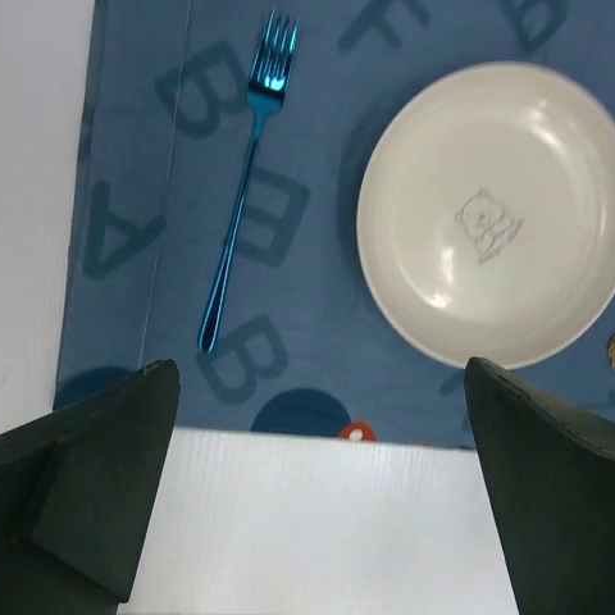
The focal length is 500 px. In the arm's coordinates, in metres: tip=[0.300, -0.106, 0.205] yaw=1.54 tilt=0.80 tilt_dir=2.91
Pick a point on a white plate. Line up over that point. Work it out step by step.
White plate: at (499, 195)
Going straight down, the gripper lands at: (265, 310)
Gap right in the image ≈ 0.162 m
Gap up in the image ≈ 0.077 m
Image right, in the arm's axes = (cos(yaw), sin(yaw)) = (cos(1.54), sin(1.54)) = (0.031, 1.000)
Image up, in the arm's axes = (-sin(yaw), cos(yaw)) = (-1.000, 0.031)
Move = gap right * image right + gap up * image up = 0.162 * (0.031, 1.000) + 0.077 * (-1.000, 0.031) = (-0.072, 0.164) m
Target = tip + move = (0.300, -0.106) + (-0.072, 0.164) = (0.228, 0.058) m
Distance to move = sqrt((-0.072)^2 + 0.164^2) = 0.179 m
Lined up before moving (within 0.02 m)? 0.179 >= 0.02, so no
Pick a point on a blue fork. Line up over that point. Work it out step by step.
Blue fork: at (268, 80)
Going straight down, the gripper lands at: (265, 310)
Gap right in the image ≈ 0.003 m
Gap up in the image ≈ 0.146 m
Image right, in the arm's axes = (cos(yaw), sin(yaw)) = (cos(1.54), sin(1.54)) = (0.031, 1.000)
Image up, in the arm's axes = (-sin(yaw), cos(yaw)) = (-1.000, 0.031)
Move = gap right * image right + gap up * image up = 0.003 * (0.031, 1.000) + 0.146 * (-1.000, 0.031) = (-0.146, 0.008) m
Target = tip + move = (0.300, -0.106) + (-0.146, 0.008) = (0.154, -0.098) m
Distance to move = sqrt((-0.146)^2 + 0.008^2) = 0.146 m
Lined up before moving (within 0.02 m)? 0.146 >= 0.02, so no
